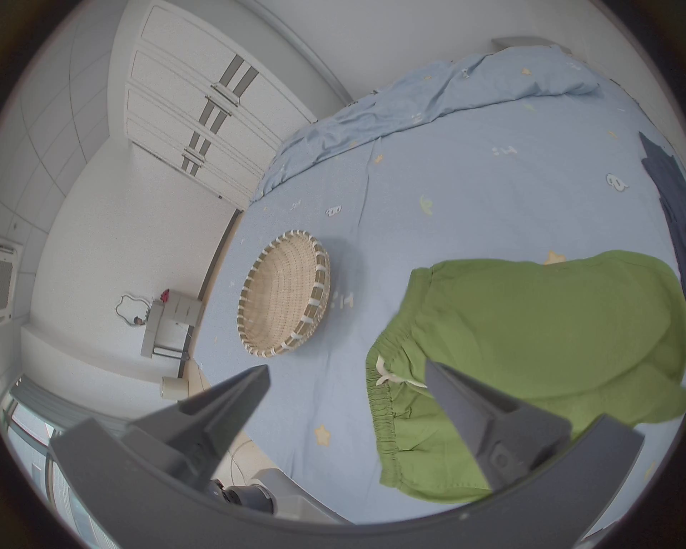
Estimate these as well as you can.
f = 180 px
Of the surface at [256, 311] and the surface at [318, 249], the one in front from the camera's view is the surface at [318, 249].
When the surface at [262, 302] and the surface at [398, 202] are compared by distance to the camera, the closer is the surface at [398, 202].
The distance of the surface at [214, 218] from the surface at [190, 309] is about 163.5 centimeters.
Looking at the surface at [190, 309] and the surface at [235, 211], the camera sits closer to the surface at [190, 309].
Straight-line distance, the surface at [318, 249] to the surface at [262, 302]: 25.2 centimeters.
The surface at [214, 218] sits 284.5 centimeters from the camera.
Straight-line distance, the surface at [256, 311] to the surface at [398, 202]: 42.2 centimeters.
